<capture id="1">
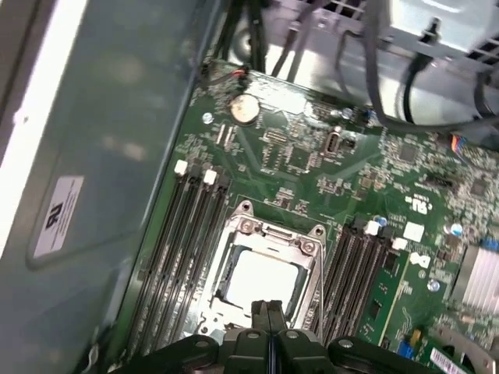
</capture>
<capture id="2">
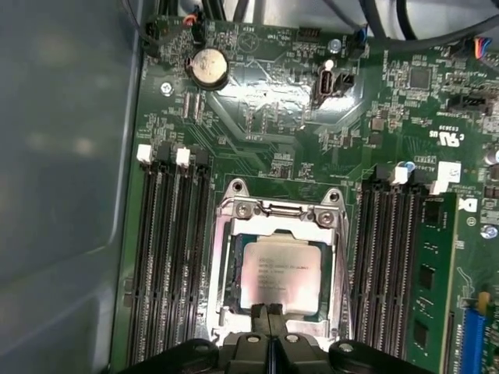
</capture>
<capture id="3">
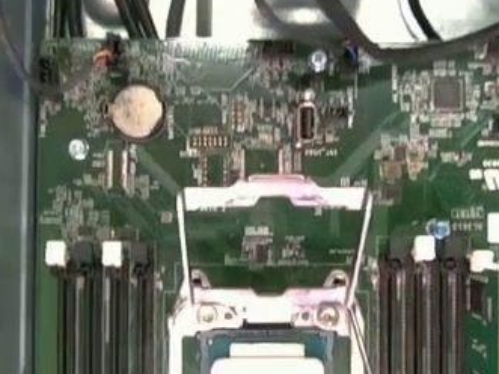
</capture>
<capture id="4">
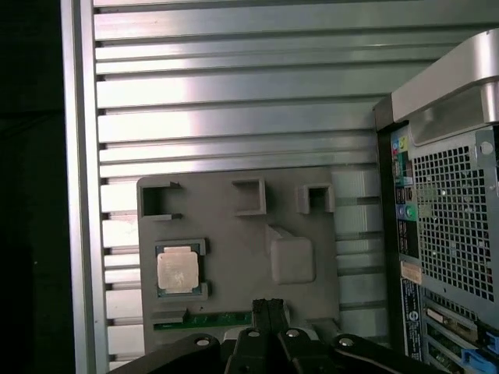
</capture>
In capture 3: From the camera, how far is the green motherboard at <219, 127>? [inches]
9.3 inches

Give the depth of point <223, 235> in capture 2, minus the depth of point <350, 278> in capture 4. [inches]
-6.9 inches

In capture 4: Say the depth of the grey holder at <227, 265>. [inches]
13.5 inches

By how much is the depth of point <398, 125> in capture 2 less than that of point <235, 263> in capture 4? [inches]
6.4 inches

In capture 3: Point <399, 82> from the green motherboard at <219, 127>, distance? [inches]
2.9 inches

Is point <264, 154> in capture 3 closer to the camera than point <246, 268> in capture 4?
yes

